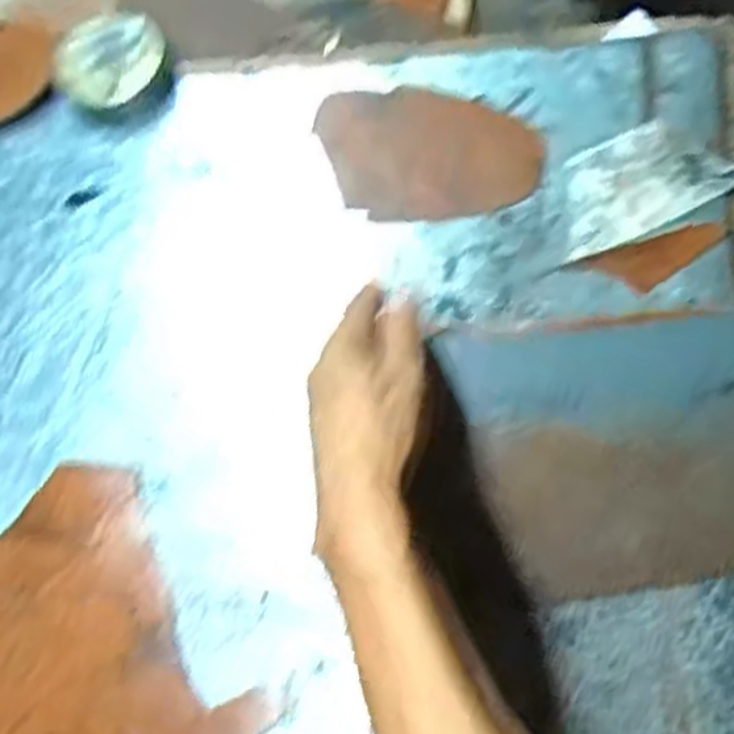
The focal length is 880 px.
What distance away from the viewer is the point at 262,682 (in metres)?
0.506

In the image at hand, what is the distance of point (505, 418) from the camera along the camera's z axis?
47.3 cm

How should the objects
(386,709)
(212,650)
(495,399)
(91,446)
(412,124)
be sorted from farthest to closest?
(412,124) → (91,446) → (212,650) → (495,399) → (386,709)

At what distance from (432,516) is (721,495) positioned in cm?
16.3

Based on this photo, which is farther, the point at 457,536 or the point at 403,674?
the point at 457,536

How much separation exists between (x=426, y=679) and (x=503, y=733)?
38 millimetres

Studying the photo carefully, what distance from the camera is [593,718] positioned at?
0.455 metres

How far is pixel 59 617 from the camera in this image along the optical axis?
1.782 feet

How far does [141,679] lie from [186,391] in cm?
18.3

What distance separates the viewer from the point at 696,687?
45.3cm

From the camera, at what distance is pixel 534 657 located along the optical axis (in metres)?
0.476

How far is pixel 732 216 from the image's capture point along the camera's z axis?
0.568m

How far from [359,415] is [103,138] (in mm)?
370

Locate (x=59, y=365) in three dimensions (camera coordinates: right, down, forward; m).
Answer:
(-0.195, 0.006, 0.624)

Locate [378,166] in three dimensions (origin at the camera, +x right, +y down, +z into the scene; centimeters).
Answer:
(1.4, -13.0, 64.8)

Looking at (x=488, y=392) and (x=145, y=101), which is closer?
(x=488, y=392)

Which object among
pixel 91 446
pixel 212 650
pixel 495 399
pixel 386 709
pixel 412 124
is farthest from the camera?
pixel 412 124

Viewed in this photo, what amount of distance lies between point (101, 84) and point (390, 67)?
0.200m

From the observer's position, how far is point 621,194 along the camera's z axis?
0.593 metres

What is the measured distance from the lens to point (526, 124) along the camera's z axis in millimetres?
635

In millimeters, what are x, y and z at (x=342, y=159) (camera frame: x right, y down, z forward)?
(-10, -135, 654)

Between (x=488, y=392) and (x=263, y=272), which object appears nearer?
(x=488, y=392)

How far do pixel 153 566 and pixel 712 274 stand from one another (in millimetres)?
395
